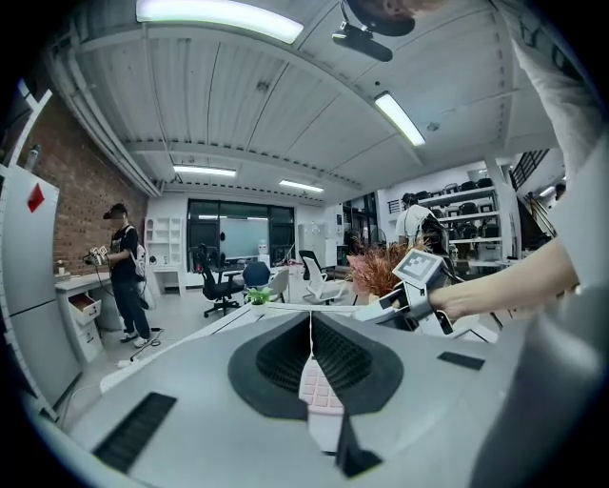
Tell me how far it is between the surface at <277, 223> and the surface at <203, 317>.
The distance is about 343.4 centimetres.
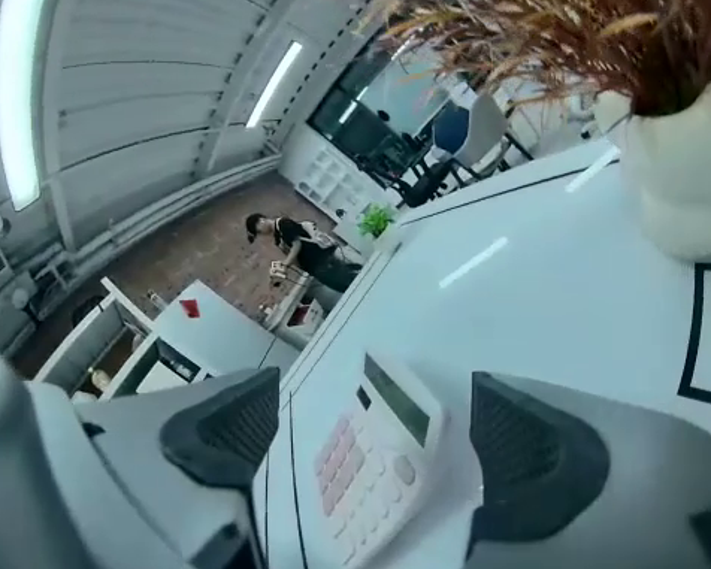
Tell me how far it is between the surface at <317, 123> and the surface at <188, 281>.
The distance is about 354.3 centimetres.
